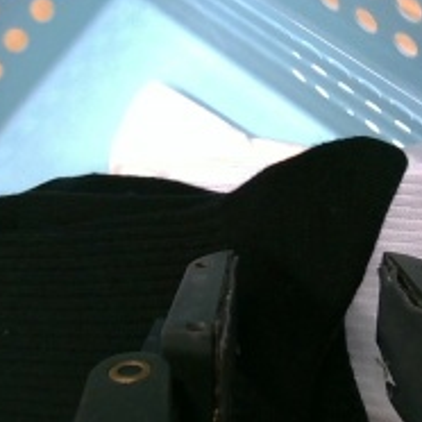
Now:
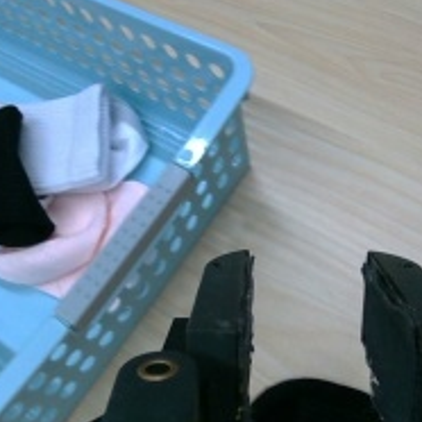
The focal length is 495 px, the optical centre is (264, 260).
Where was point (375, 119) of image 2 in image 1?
out of view
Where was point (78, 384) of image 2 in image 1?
out of view
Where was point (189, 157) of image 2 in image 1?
out of view
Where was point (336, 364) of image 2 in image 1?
out of view
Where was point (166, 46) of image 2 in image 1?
out of view
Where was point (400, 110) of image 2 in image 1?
out of view
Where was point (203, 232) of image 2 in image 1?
out of view
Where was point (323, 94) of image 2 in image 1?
out of view
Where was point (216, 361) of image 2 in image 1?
on the gripper
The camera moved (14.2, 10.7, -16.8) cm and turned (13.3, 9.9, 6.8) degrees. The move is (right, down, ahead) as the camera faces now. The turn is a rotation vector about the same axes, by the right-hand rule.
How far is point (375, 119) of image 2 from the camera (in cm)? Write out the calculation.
In image 1: out of view, so can't triangulate
Estimated depth ≈ 30.8 cm
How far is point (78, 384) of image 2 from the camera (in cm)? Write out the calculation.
In image 1: out of view, so can't triangulate
Estimated depth ≈ 24.6 cm
